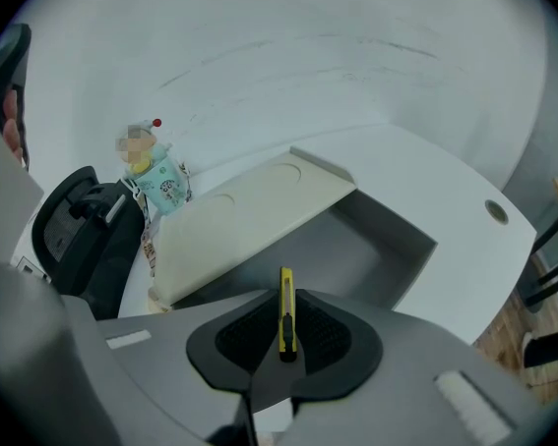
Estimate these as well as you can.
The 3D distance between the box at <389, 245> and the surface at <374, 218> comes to 3.9 centimeters.
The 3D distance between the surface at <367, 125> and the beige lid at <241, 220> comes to 57.8 centimeters.
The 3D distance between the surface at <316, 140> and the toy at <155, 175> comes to 42.8 centimeters.
